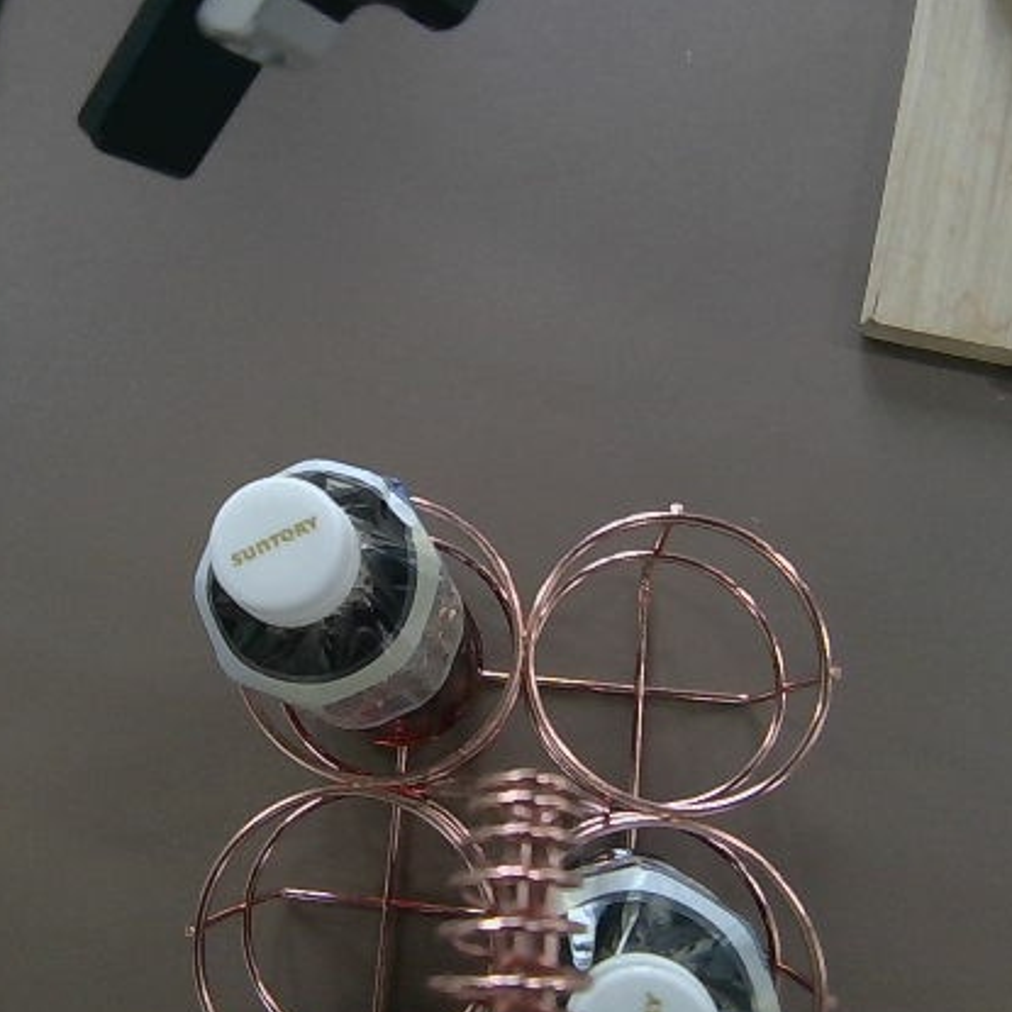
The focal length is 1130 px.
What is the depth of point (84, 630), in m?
0.46
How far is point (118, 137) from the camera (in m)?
0.25
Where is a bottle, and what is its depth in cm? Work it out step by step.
Pixel: (332, 608)
Opposite edges: (225, 668), (439, 561)
Apparent size = sqrt((439 - 225)**2 + (668 - 561)**2) = 239 px
True size ~ 6.5 cm
Depth = focal length * true size / apparent size = 1130 * 6.5 / 239 = 30.7 cm
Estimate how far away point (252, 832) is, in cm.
43.9
